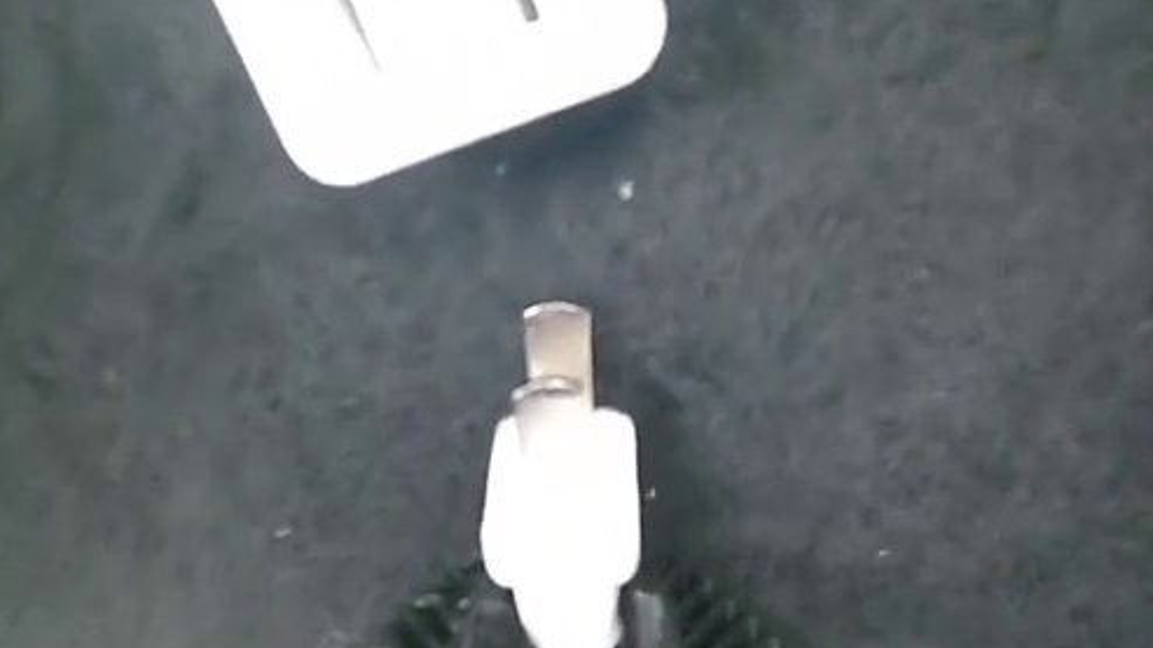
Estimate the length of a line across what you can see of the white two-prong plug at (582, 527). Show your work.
Physical size ≈ 1.6 cm
Edge pixels: (480, 527), (639, 527)
Size in pixels = 639 - 480 = 159 px
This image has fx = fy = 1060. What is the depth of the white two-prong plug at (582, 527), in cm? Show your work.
Depth = focal length · physical size / size in pixels = 1060 · 1.6 / 159 = 10.7 cm
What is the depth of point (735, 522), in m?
0.12
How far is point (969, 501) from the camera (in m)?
0.11
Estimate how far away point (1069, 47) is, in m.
0.09
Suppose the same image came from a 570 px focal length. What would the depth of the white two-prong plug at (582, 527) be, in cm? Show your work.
Depth = focal length · physical size / size in pixels = 570 · 1.6 / 159 = 5.7 cm
